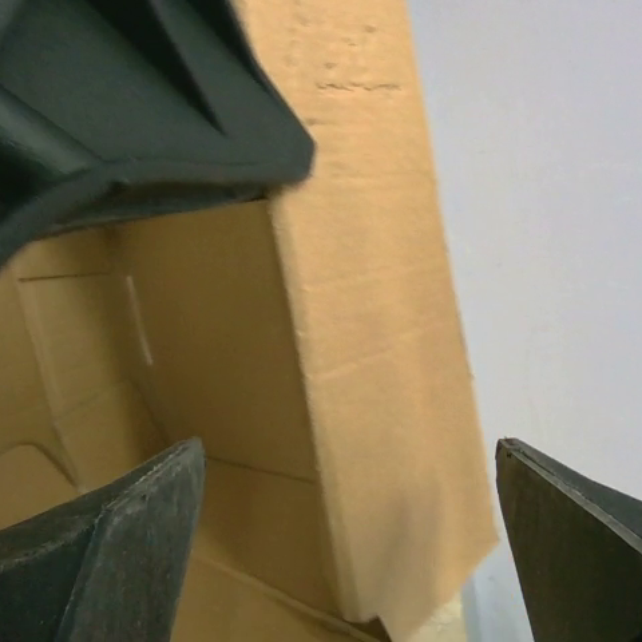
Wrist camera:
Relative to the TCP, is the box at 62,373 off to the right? no
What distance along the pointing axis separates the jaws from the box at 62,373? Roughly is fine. 140 mm
